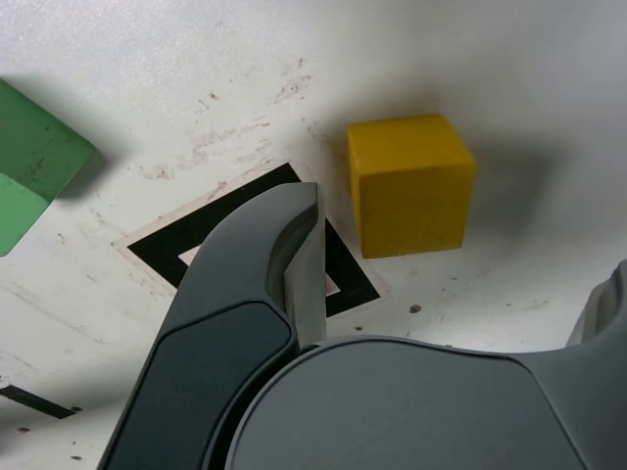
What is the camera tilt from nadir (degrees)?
41
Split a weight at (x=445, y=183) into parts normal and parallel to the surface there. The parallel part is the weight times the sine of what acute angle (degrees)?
5
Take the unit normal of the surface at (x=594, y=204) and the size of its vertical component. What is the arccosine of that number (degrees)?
0
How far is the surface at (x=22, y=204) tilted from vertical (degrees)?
83
